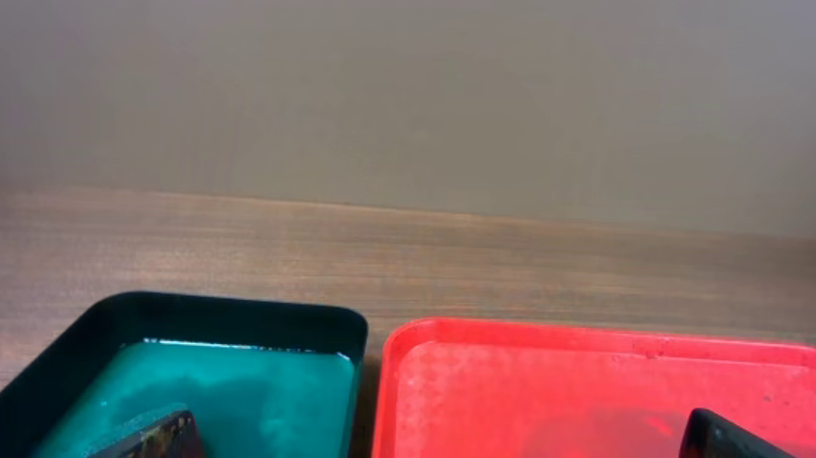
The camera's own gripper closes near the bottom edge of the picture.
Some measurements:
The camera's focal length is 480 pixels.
Query: How far must you still advance to be level with the red tray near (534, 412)? I need it in cm. Return JSON.
Result: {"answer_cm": 18.5}
Query: Give the lateral move that would center the gripper on the red tray. I need it in cm. Return JSON. Count right as positive.
Result: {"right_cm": 6.2}
